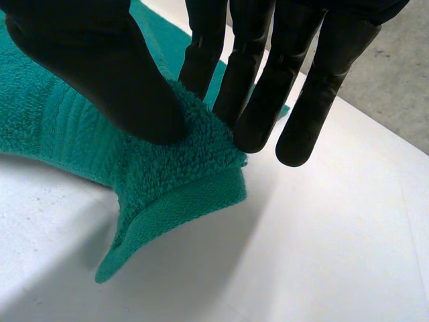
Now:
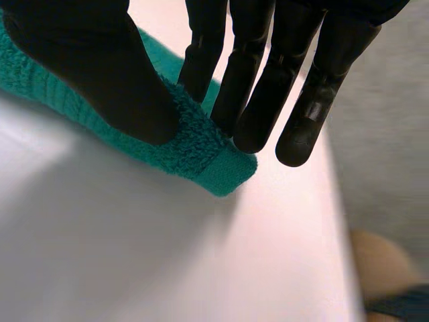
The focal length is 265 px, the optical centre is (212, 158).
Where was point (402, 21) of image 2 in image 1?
out of view
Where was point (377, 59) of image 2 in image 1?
out of view
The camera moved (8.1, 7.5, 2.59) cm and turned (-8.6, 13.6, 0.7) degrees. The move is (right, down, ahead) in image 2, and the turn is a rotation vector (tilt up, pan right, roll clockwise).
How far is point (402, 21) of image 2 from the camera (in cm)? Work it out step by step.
In image 1: out of view, so can't triangulate
Depth by eye: about 49.8 cm
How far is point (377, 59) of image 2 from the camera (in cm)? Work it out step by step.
In image 1: out of view, so can't triangulate
Depth by eye: about 54.5 cm
